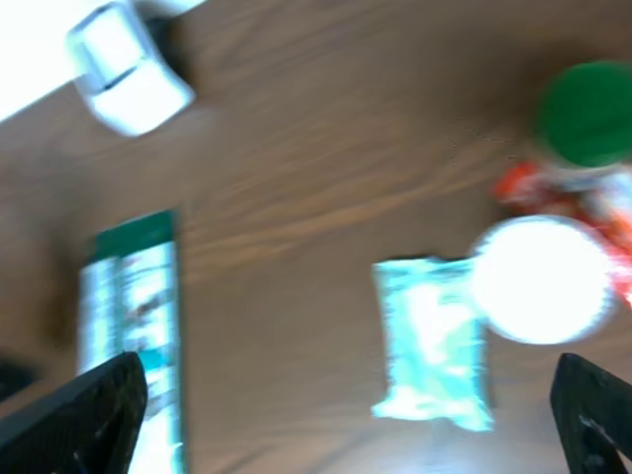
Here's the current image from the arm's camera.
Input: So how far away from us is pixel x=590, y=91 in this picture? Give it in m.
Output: 0.258 metres or so.
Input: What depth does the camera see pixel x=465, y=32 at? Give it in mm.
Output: Approximately 389 millimetres.
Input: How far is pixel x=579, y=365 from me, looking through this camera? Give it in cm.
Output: Around 8.2 centimetres.
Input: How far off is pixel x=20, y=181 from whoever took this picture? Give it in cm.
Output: About 64.0 centimetres.
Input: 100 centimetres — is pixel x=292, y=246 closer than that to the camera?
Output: yes
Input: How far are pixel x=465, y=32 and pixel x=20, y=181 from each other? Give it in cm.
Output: Roughly 62.8 centimetres in a straight line.
